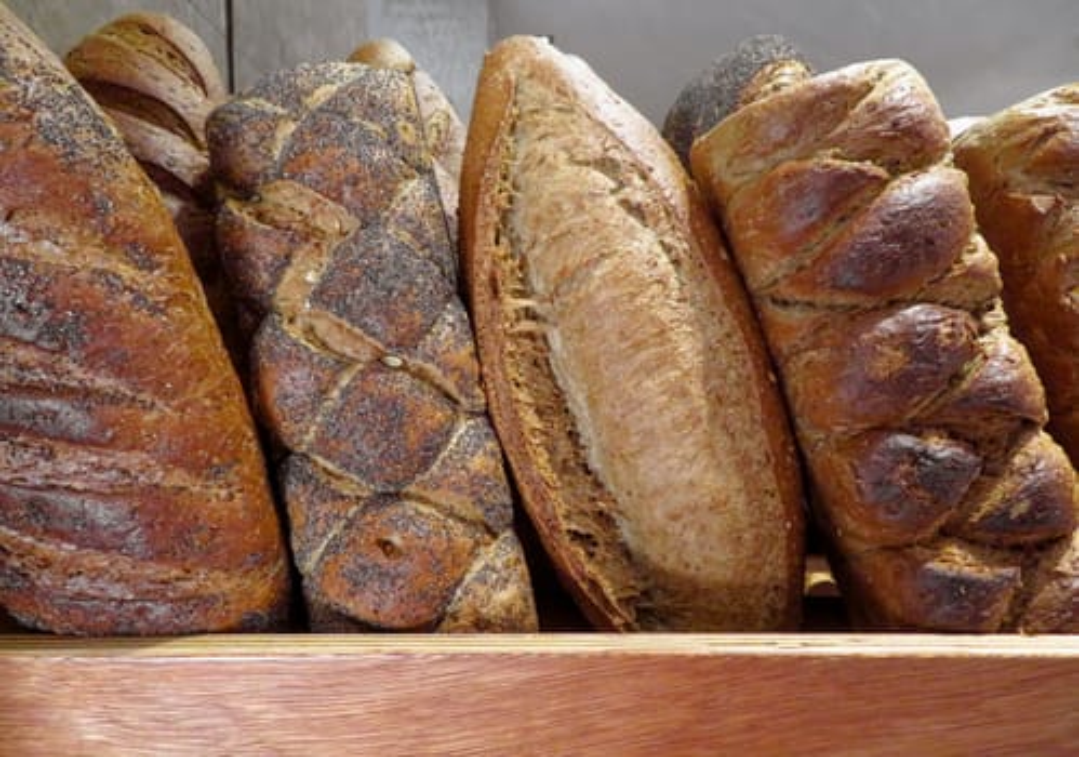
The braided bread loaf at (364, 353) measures 8.9 cm across.
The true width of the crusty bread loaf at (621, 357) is 11.8 cm.
